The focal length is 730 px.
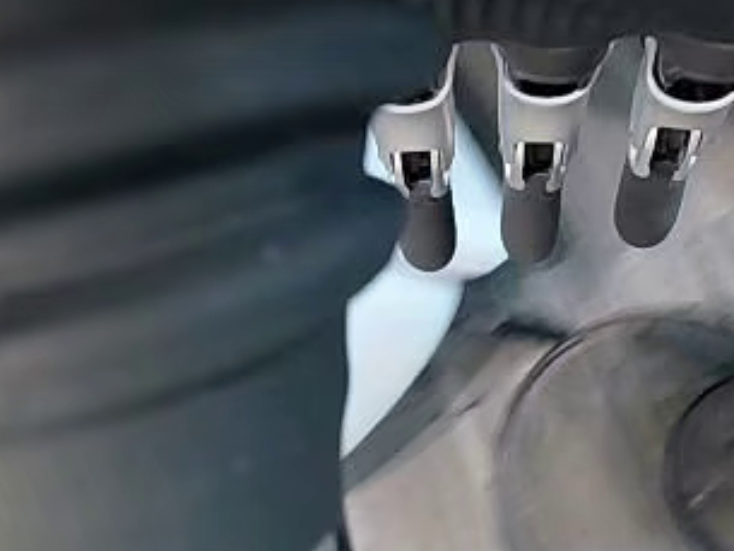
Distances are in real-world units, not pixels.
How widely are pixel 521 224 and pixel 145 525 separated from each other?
123 mm

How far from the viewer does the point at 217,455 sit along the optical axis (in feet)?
0.21

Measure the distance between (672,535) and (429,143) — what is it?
574 millimetres

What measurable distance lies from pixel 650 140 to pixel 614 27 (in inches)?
3.10

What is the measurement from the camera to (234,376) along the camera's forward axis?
63 mm

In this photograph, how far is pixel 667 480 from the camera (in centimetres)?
59.3

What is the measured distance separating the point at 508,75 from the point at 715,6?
61 mm

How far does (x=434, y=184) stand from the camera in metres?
0.15

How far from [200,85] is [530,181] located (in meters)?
0.12

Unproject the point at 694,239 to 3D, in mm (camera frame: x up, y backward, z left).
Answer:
(33, -617, -294)

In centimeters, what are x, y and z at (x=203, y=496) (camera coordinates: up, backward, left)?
(-1.8, -6.3, 1.3)

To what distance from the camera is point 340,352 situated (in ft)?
0.23

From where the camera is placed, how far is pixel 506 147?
149 millimetres

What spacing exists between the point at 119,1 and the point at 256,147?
0.040ft

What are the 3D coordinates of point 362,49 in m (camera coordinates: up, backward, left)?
(0.016, -0.052, 0.000)

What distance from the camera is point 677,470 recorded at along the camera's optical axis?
0.59 m

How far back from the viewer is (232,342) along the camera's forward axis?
0.199 feet

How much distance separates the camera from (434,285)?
56.3 cm
